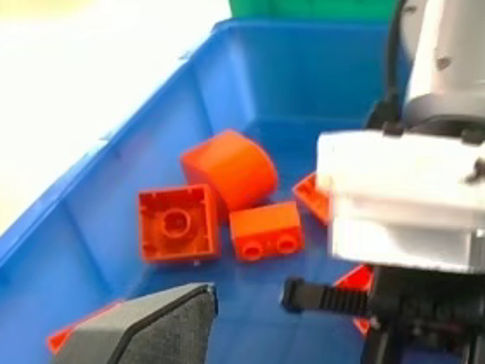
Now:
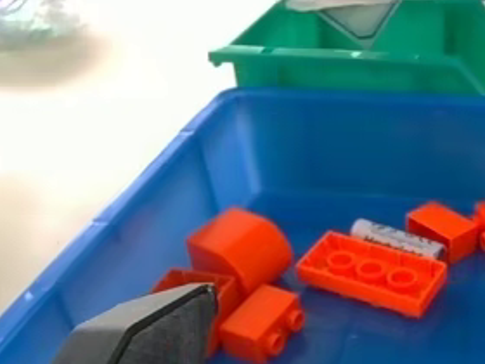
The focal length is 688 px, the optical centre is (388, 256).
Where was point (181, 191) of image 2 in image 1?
[177, 114]
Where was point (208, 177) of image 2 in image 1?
[203, 102]
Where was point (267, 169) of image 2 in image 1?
[261, 96]
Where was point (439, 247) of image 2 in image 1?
hidden
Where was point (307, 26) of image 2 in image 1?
out of view
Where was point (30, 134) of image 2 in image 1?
[40, 68]
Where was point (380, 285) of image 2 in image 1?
hidden
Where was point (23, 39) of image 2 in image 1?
out of view
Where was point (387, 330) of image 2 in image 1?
hidden
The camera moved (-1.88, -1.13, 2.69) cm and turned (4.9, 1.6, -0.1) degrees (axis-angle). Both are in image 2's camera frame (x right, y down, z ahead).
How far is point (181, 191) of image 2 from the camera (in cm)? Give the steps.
In image 1: (177, 114)
Lens distortion: small
With the camera's turn undone = (177, 114) rotated by (-4.9, -1.6, 0.1) degrees = (159, 173)
Shift in x = 159 - 181 = -22 px
Pixels from centre = 159 - 388 = -229 px
Depth = (focal length * move right - pixels from centre * move ahead) / shift = (688 * (-1.88) - (-229) * 2.69) / (-22) = (-1293.44 - (-616.01)) / (-22) = -677.43 / (-22) = 30.8 cm
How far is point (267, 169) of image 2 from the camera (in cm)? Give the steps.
In image 1: (261, 96)
Lens distortion: small
With the camera's turn undone = (261, 96) rotated by (-4.9, -1.6, 0.1) degrees = (243, 156)
Shift in x = 243 - 267 = -24 px
Pixels from centre = 243 - 388 = -145 px
Depth = (focal length * move right - pixels from centre * move ahead) / shift = (688 * (-1.88) - (-145) * 2.69) / (-24) = (-1293.44 - (-390.05)) / (-24) = -903.39 / (-24) = 37.6 cm
